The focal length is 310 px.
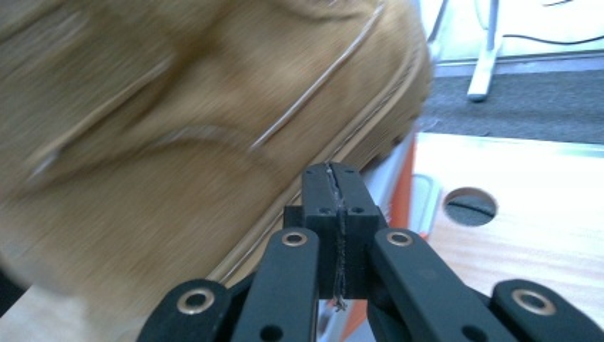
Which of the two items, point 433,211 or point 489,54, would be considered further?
point 489,54

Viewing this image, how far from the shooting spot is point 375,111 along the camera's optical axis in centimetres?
15.7

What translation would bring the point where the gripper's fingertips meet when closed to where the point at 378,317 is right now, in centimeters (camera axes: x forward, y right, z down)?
(-4.2, 0.9, 2.7)

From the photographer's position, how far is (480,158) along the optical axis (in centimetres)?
35.7

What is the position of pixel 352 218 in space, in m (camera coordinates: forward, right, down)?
(0.078, 0.013, 0.012)

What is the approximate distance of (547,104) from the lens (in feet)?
3.776

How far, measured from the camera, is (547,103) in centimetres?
115.4

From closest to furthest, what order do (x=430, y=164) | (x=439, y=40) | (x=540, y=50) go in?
(x=430, y=164), (x=540, y=50), (x=439, y=40)

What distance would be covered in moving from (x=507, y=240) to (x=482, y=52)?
145.4cm

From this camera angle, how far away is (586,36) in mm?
1319

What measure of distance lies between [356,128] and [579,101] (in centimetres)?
138.6

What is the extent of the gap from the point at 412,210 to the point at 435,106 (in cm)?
115.8

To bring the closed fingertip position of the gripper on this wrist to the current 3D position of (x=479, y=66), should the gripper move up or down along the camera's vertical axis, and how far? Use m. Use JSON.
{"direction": "up", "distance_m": 0.470}

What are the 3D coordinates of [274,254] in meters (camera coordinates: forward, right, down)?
(0.065, -0.006, 0.018)

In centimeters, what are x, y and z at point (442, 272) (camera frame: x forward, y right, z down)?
(6.0, 2.7, 2.0)

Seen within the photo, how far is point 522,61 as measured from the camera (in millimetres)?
1343

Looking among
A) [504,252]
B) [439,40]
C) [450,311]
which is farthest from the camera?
[439,40]

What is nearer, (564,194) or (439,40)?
(564,194)

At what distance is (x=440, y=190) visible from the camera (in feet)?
1.134

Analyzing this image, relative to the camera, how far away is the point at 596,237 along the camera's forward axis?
0.866 ft

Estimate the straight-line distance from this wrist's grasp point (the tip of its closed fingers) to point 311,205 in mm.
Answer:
29

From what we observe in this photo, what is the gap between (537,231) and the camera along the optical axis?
283 mm

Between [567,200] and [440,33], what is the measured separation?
168.7cm

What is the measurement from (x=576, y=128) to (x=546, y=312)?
1.345 metres

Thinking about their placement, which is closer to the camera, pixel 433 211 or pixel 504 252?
pixel 504 252

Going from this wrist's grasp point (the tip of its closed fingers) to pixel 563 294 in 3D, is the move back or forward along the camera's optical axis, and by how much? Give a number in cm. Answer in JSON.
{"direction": "forward", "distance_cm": 13.3}

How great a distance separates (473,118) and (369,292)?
1.346 m
